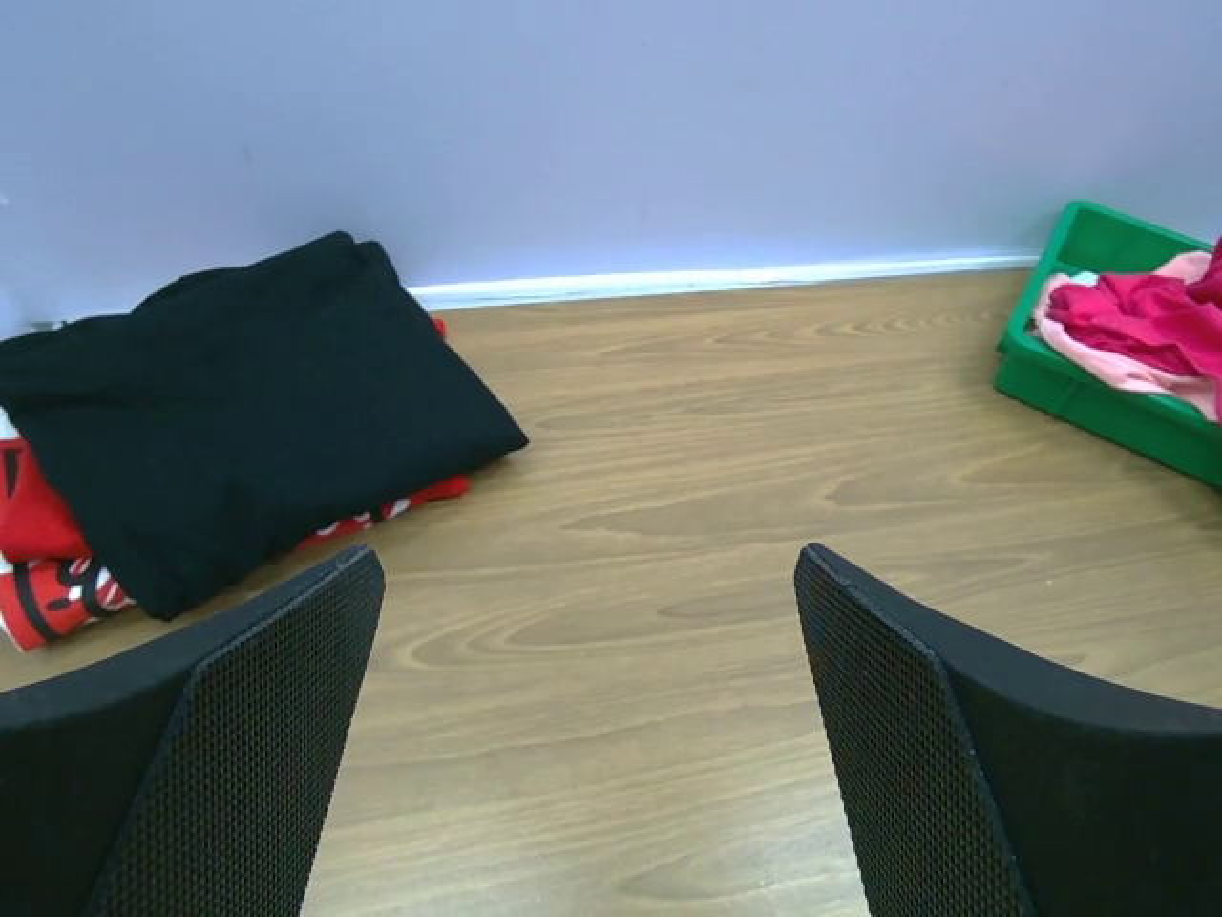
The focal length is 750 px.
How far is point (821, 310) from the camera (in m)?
0.666
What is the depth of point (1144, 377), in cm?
53.3
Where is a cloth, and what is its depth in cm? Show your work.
Location: (277, 396)
Opposite edges: (60, 492), (426, 315)
Size in the image = √((426 - 60)² + (492 - 315)²) = 407 px
Real size ≈ 25.4 cm
Depth = focal length · real size / size in the image = 750 · 25.4 / 407 = 46.8 cm
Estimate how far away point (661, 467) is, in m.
0.544
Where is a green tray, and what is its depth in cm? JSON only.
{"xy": [1100, 239], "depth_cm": 69.9}
